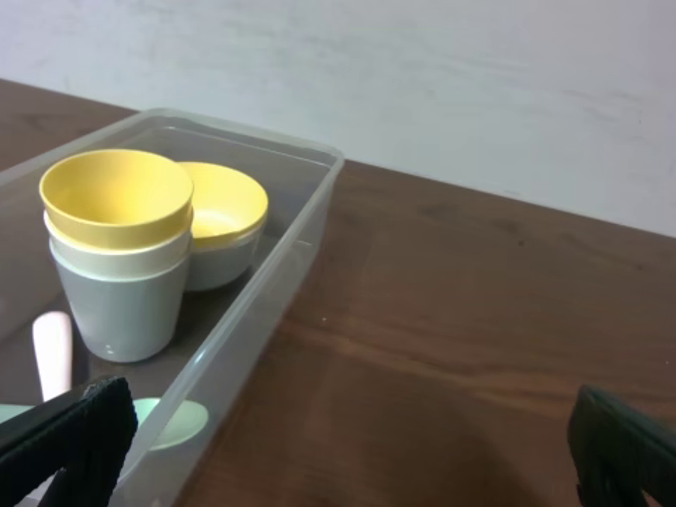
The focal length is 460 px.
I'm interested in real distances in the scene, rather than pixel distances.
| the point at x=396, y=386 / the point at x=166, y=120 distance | 29.8 cm |
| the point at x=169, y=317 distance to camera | 29.2 cm |
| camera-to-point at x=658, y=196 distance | 54.6 cm |
